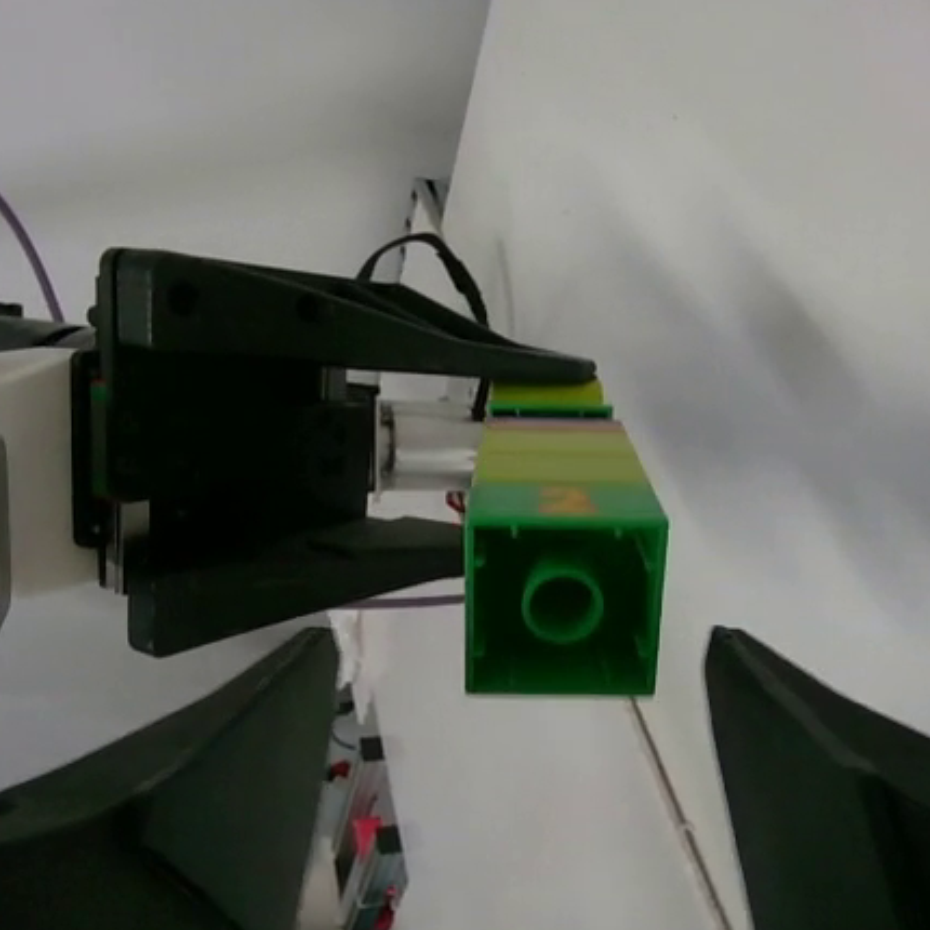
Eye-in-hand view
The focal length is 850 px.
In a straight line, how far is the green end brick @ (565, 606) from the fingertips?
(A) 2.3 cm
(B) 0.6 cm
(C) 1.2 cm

A

